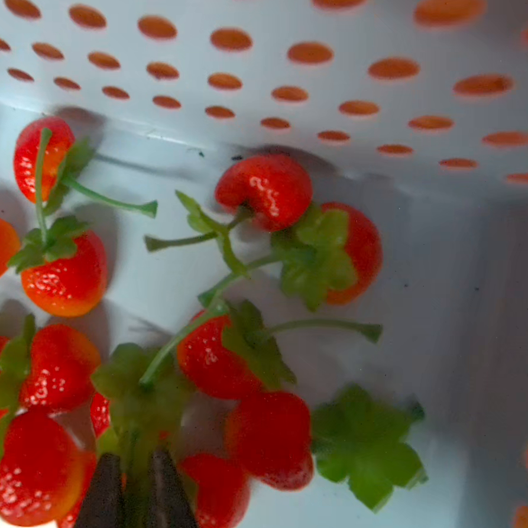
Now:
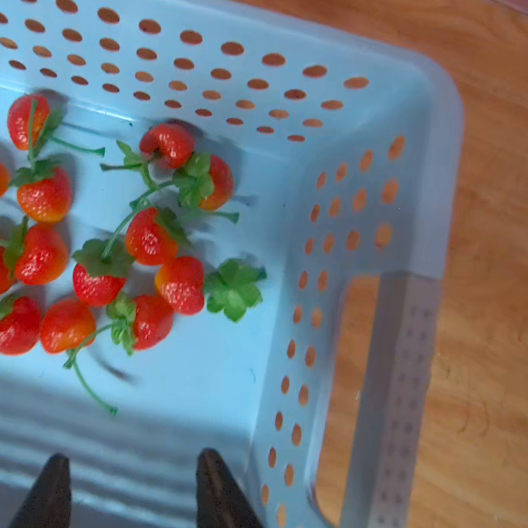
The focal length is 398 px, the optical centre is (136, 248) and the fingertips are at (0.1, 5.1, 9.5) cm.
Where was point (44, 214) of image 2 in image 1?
[63, 307]
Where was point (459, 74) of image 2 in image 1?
out of view
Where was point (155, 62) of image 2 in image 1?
[247, 54]
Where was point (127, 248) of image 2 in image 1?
[181, 370]
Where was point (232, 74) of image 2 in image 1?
[416, 67]
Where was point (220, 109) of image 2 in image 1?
[370, 130]
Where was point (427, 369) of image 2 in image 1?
out of view
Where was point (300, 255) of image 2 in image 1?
out of view
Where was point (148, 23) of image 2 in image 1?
out of view
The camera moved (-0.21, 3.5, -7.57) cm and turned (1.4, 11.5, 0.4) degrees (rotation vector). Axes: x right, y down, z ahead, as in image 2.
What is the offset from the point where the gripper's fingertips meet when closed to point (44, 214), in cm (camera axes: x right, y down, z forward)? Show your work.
In image 1: (63, 307)
Lens distortion: small
Corrected for the turn = (63, 307) rotated by (-1.4, -11.5, -0.4) degrees = (-24, 322)
Shift in y = 322 - 214 = 108 px
Pixels from centre = 322 - 248 = 74 px
Depth = (focal length * move down - pixels from centre * move ahead) / shift = (398 * 3.5 - 74 * (-7.57)) / 108 = (1393 - (-560.18)) / 108 = 1953.18 / 108 = 18.1 cm
Right of the camera = (x - centre x) * depth / focal length = (44 - 136) * 18.1 / 398 = -4.2 cm
Down from the camera = (y - centre y) * depth / focal length = (214 - 248) * 18.1 / 398 = -1.5 cm
From the fingertips = (right, down, depth) - fingertips = (-4.2, -1.5, 18.1) - (0.1, 5.1, 9.5) = (-4.3, -6.6, 8.6) cm
If I closed now, would that point be between the fingertips? no
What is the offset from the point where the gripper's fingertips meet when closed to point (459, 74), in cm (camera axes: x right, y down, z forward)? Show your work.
In image 1: out of view, so can't triangulate
Depth by eye ~ 21.8 cm
Right of the camera ~ 17.7 cm
Down from the camera ~ -8.9 cm
From the fingertips = (right, down, depth) - fingertips = (17.7, -8.9, 21.8) - (0.1, 5.1, 9.5) = (17.6, -14.0, 12.3) cm
If I closed now, would that point be between the fingertips? no
